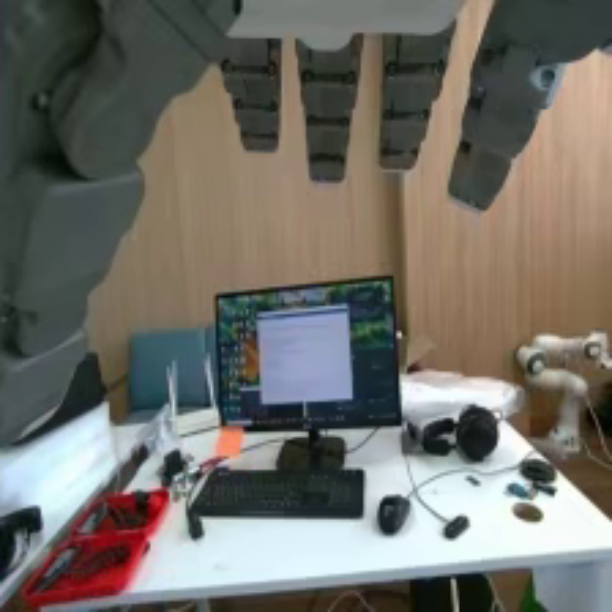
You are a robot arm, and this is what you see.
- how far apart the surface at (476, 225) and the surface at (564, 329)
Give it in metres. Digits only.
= 0.844
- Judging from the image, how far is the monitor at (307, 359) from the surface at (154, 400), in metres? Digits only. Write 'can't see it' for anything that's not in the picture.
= 1.833
